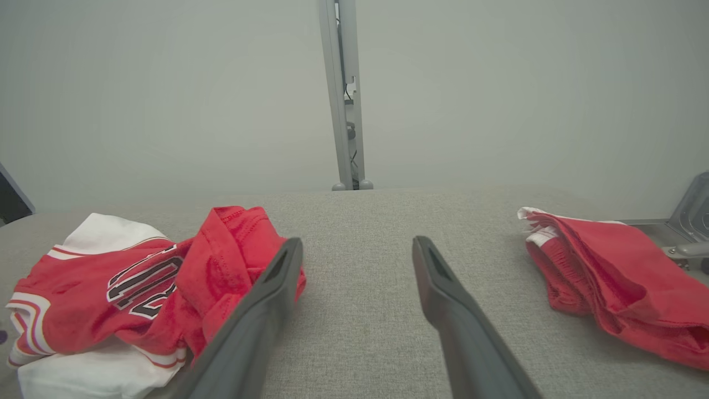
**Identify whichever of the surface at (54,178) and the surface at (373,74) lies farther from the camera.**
The surface at (54,178) is more distant.

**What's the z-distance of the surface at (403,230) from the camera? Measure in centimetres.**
It's roughly 34.6 centimeters from the lens.

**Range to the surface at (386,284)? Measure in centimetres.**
It's about 27.0 centimeters away.

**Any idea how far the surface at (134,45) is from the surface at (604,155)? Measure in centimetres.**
My estimate is 117.8 centimeters.

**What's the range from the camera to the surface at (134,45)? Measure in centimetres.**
Maybe 59.1 centimeters.

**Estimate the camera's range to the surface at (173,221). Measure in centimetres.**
That's 40.7 centimeters.

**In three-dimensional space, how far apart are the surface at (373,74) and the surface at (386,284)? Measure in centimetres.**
It comes to 53.5 centimeters.

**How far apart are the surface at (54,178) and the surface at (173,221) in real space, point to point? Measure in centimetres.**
Approximately 73.0 centimeters.

